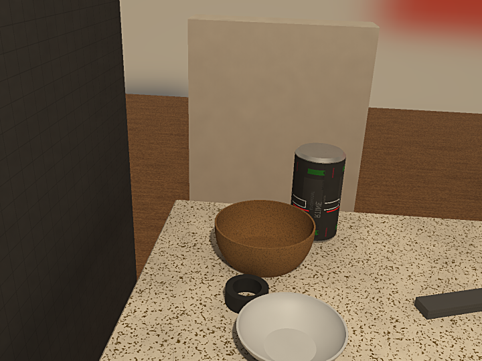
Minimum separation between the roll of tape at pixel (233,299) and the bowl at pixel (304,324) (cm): 0.8 cm
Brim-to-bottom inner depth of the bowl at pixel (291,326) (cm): 2.5 cm
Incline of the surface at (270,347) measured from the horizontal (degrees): 0 deg
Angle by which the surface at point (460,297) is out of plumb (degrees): 90 deg
